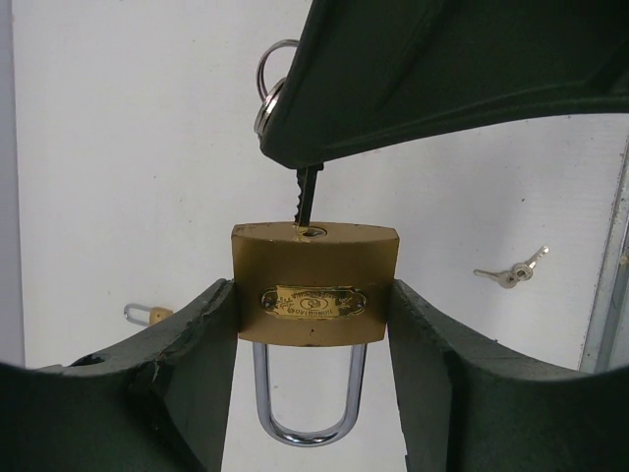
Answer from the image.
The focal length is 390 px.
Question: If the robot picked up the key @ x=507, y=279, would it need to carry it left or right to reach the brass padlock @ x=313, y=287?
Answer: left

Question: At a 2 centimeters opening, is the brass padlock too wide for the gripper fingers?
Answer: yep

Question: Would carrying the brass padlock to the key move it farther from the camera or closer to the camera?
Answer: farther

